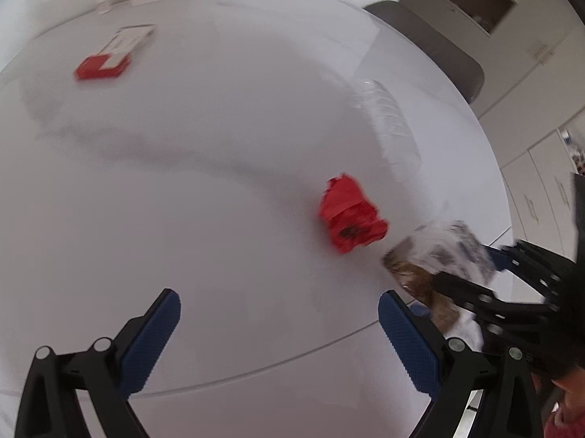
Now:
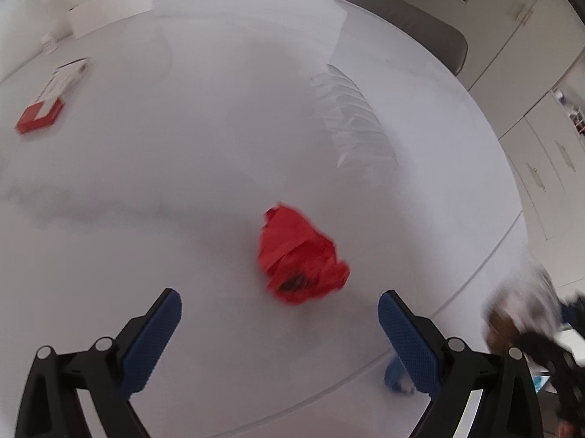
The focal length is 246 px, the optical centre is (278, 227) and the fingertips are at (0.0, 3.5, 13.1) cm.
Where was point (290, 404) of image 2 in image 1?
[332, 337]
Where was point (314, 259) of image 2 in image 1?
[364, 216]
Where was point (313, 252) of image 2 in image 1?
[364, 210]
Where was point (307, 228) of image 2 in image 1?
[360, 194]
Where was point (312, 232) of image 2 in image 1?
[363, 198]
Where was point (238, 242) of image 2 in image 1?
[300, 201]
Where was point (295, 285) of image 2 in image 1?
[350, 233]
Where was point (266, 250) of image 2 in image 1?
[329, 206]
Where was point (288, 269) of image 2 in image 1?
[347, 220]
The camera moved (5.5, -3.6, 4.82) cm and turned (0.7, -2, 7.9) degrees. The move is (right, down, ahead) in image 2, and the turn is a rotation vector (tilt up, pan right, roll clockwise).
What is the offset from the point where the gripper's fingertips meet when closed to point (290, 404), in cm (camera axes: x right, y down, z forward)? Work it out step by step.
Same point in image 1: (332, 337)
Lens distortion: too large to triangulate
Estimated depth ~ 14.3 cm
Right of the camera ~ 0.8 cm
Down from the camera ~ 12.7 cm
Offset = (right, down, depth) - fingertips = (0.8, 12.7, 14.3) - (0.0, 3.5, 13.1) = (0.8, 9.2, 1.2) cm
Between the fingers? no
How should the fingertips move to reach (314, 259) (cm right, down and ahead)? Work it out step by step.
Same point in image 1: (364, 216)
Lens distortion: too large to triangulate
Estimated depth ~ 14.0 cm
Right of the camera = (x - centre x) * depth / focal length = (314 - 278) * 14.0 / 246 = 2.0 cm
Down from the camera = (y - centre y) * depth / focal length = (259 - 227) * 14.0 / 246 = 1.8 cm
Offset = (right, down, depth) - fingertips = (2.0, 1.8, 14.0) - (0.0, 3.5, 13.1) = (2.0, -1.7, 0.9) cm
Between the fingers? maybe
